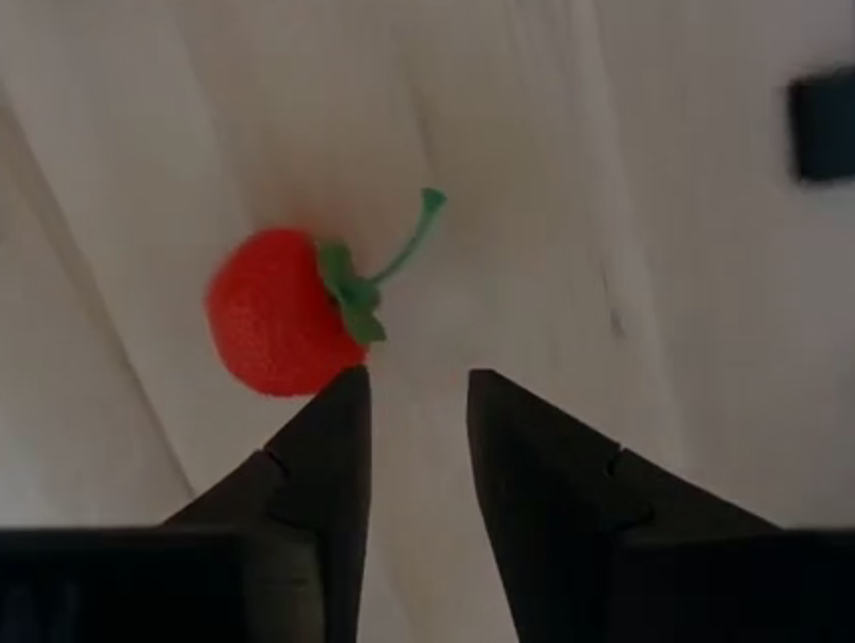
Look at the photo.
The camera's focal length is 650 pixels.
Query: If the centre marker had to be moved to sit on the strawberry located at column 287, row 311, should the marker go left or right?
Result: left
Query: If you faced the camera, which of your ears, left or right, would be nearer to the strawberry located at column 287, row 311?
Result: right
